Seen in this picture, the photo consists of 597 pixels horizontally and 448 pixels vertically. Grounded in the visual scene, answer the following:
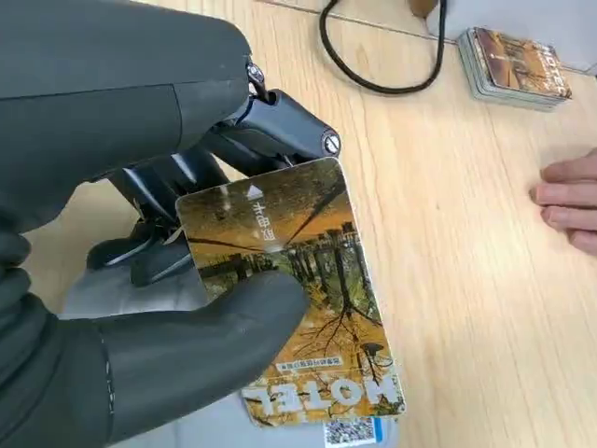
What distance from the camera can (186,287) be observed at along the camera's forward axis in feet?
0.478

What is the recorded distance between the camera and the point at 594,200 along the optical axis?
0.811 ft

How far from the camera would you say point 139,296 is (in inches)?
5.53

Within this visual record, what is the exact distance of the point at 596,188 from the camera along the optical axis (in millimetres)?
248

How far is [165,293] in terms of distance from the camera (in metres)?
0.143

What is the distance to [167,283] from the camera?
0.473ft

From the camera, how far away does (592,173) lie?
25.3cm

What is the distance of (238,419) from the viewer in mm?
134
